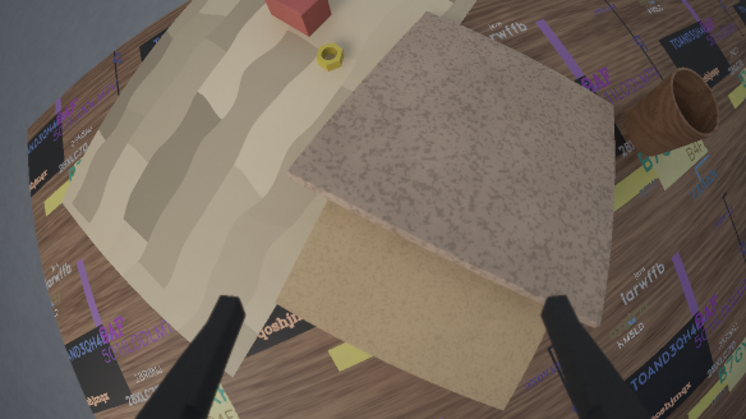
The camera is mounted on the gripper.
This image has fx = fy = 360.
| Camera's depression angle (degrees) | 81 deg |
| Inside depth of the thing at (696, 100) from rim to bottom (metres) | 0.068 m |
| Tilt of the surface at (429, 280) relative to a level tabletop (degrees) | 0 deg |
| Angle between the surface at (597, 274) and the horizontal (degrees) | 23 deg |
